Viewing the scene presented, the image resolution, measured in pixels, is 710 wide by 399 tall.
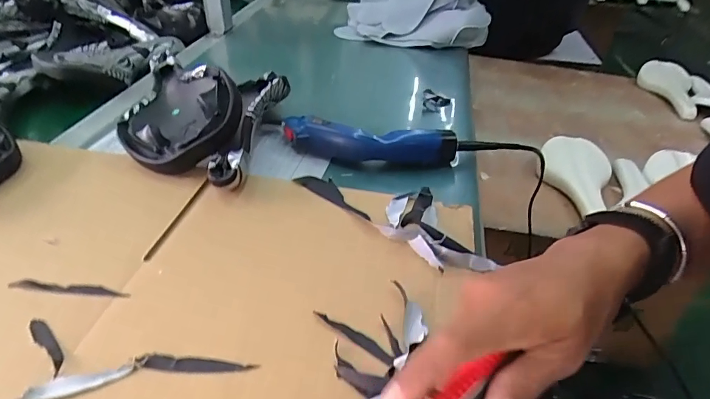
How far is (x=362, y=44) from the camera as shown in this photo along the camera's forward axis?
990mm

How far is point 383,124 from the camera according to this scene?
1253mm

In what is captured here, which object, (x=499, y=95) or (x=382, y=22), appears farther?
(x=499, y=95)

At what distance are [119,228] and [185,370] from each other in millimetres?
190

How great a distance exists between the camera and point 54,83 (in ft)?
2.260

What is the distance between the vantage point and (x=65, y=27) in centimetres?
81.3

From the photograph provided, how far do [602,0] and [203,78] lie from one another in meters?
2.221

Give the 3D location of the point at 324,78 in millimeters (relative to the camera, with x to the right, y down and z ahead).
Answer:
(-74, -296, 1101)

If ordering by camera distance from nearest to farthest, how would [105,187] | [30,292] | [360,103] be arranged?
[30,292] → [105,187] → [360,103]

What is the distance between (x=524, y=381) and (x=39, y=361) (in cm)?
32.1

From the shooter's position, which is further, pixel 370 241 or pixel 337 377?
pixel 370 241

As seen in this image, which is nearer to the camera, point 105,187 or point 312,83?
point 105,187

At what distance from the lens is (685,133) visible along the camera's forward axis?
1133 millimetres

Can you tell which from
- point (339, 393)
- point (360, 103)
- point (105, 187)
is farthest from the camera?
point (360, 103)

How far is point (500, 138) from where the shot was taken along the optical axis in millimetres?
1087

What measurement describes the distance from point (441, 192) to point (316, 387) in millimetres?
322

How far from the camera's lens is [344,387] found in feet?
1.024

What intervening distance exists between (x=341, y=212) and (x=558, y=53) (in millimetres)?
1488

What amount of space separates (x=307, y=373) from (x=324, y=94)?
92.3cm

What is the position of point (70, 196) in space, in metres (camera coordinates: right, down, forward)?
(-0.292, -0.003, 0.461)

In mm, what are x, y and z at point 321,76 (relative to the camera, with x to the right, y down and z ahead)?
(-80, -298, 1084)

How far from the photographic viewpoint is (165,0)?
106.2cm

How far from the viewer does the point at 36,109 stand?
2.345 ft
